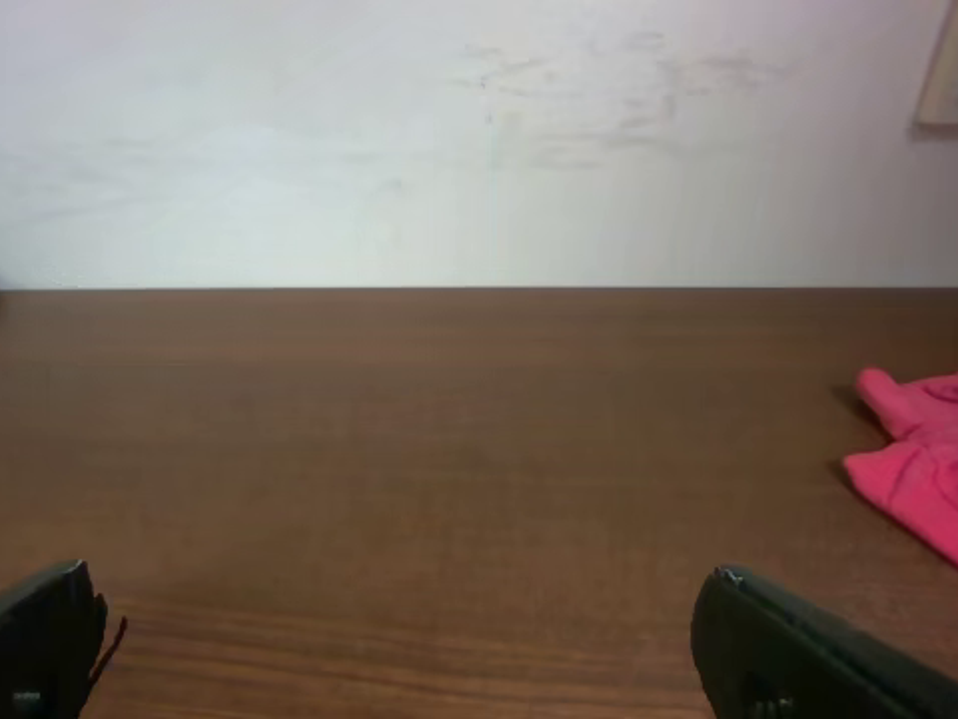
The side-to-side move that centers the gripper on the cloth @ (953,478) is 0.288 m to the right.
